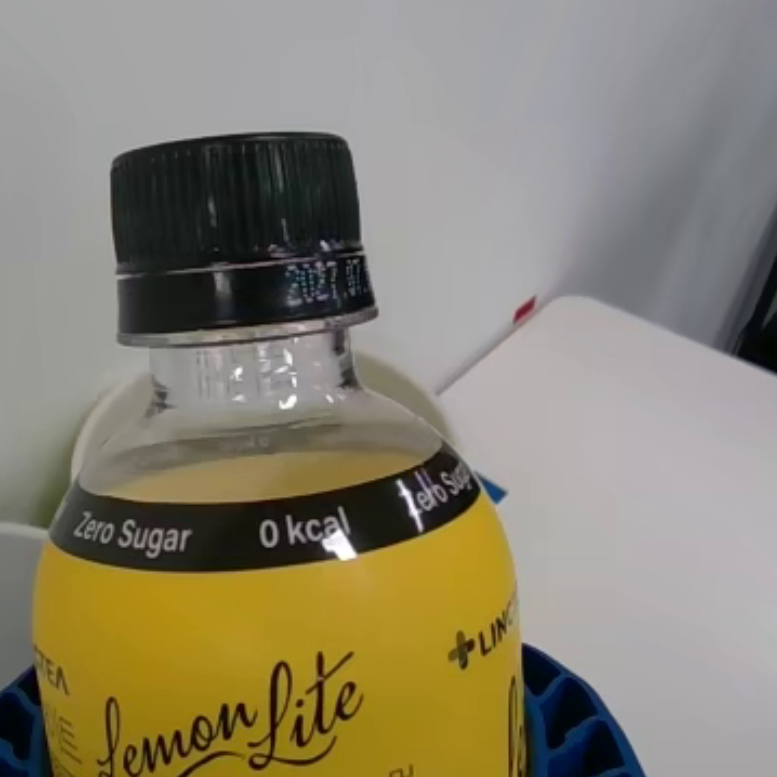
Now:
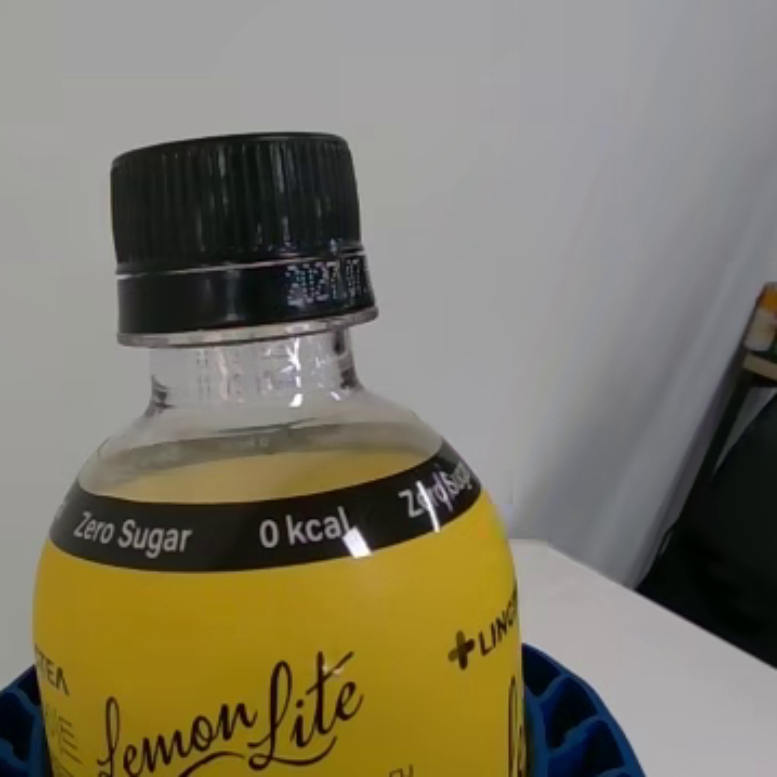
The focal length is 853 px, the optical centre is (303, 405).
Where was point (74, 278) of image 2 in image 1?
out of view
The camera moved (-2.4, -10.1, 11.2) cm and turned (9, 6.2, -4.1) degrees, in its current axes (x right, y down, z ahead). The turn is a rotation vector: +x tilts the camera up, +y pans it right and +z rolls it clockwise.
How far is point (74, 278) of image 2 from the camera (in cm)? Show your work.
Match in image 1: out of view, so can't triangulate
Depth by eye ~ 28.9 cm
